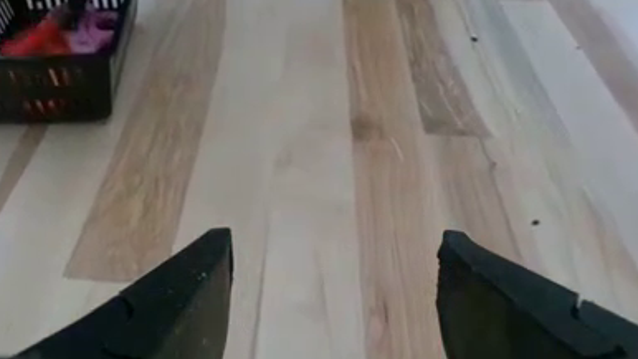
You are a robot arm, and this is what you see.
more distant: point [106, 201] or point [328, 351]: Point [106, 201].
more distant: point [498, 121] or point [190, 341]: Point [498, 121].
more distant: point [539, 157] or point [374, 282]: Point [539, 157].
